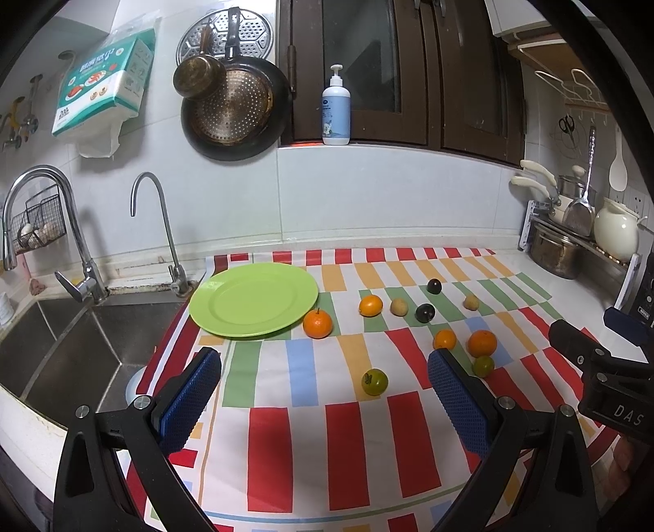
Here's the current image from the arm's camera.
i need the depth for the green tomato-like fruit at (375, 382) 24.4 centimetres or so.
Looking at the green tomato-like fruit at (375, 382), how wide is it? I'd say 2.9 centimetres.
